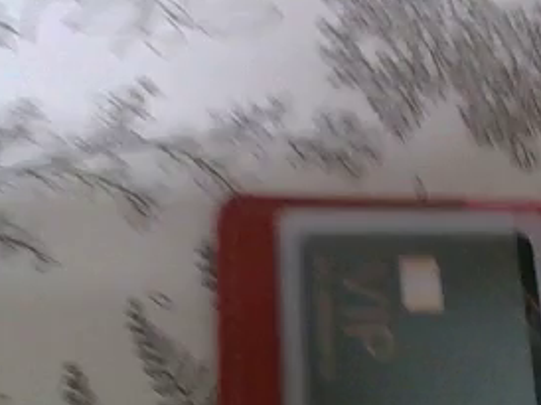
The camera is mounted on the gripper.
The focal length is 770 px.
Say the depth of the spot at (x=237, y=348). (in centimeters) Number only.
16.4
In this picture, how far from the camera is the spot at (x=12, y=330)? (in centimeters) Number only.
15.9
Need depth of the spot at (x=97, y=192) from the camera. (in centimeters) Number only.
16.9
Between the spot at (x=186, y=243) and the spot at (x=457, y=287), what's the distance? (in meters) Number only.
0.060
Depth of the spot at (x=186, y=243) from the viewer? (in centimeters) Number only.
16.9
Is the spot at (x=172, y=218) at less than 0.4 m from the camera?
yep
